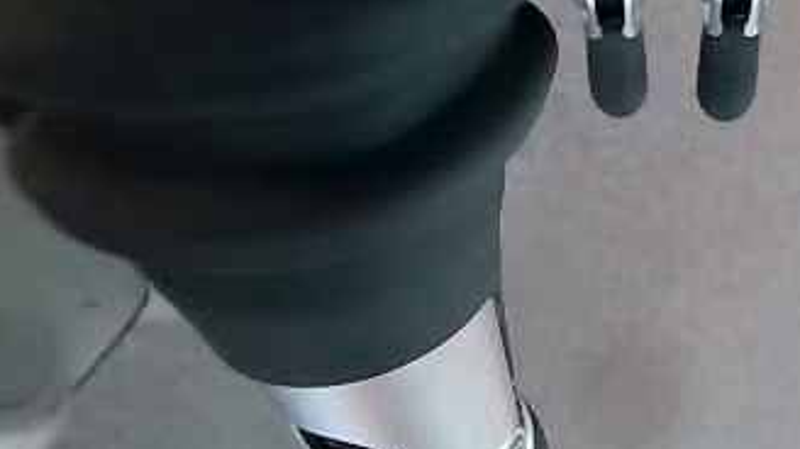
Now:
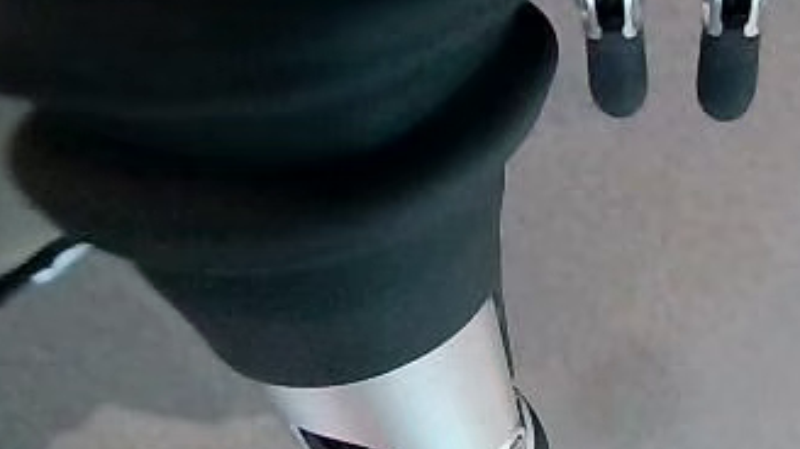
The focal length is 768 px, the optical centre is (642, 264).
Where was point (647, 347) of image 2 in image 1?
[695, 319]
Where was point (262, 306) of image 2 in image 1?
on the gripper
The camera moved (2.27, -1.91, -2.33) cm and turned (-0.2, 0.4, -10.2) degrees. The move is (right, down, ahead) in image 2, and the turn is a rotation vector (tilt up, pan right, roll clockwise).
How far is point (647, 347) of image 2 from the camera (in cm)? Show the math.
In image 1: (695, 319)
Lens distortion: small
Corrected for the turn = (695, 319) rotated by (0.2, -0.4, 10.2) degrees = (679, 324)
Disparity in x = 679 - 647 = 32 px
Pixels from centre = 679 - 642 = 37 px
Depth = (focal length * move right - pixels from centre * move ahead) / disparity = (768 * 2.27 - 37 * (-2.33)) / 32 = (1743.36 - (-86.21)) / 32 = 1829.57 / 32 = 57.2 cm
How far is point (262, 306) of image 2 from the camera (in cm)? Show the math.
In image 1: it moves with the camera, so can't triangulate
Depth: about 8.6 cm
